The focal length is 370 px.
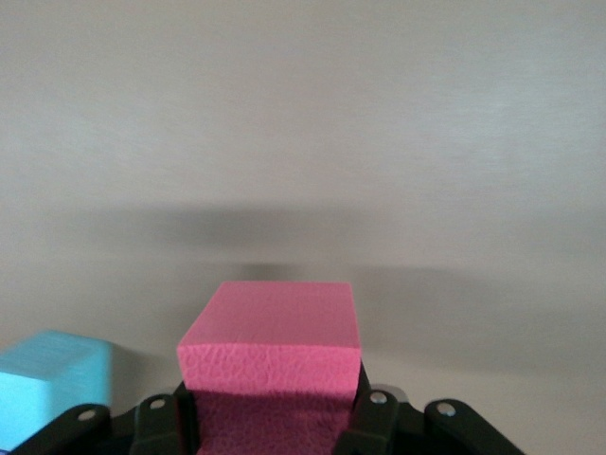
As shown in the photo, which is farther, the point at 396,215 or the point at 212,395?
the point at 396,215

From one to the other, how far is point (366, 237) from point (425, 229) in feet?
0.131

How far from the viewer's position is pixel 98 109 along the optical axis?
273mm

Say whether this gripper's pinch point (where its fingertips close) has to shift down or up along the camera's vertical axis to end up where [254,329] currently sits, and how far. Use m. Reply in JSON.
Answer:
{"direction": "up", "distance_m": 0.026}

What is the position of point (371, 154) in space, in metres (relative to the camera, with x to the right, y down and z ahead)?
(0.045, -0.050, 0.248)

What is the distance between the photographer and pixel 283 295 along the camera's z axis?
15.1 centimetres

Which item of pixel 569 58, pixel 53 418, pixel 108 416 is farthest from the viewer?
pixel 53 418

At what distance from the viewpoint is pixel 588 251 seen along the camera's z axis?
237mm

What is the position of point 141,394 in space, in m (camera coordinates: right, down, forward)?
(-0.135, 0.136, 0.299)

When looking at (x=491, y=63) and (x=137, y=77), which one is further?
(x=137, y=77)

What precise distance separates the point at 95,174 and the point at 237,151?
115 mm

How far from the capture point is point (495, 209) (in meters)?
0.242

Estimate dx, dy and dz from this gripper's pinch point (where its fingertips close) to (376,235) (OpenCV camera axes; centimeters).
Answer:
(6.0, -5.5, 9.1)

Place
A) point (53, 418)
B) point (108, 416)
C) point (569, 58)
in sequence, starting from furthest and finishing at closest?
point (53, 418) → point (569, 58) → point (108, 416)

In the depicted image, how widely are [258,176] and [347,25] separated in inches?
4.61

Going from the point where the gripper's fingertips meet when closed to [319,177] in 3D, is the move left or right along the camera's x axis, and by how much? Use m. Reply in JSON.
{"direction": "right", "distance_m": 0.021}

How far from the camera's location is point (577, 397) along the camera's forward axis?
0.823 feet

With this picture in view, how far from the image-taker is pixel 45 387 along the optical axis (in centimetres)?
24.4

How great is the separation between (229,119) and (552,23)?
0.214m

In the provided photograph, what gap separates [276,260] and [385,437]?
184 mm

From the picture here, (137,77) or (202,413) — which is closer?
(202,413)

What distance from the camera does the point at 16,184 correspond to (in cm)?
28.9

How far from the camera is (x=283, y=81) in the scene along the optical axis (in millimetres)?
250

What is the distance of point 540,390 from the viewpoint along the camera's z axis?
25.4 centimetres

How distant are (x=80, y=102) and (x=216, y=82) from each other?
0.108 meters

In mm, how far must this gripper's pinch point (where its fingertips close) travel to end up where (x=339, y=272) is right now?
109

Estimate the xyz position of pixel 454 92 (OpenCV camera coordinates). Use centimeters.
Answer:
(9.6, -8.8, 23.6)
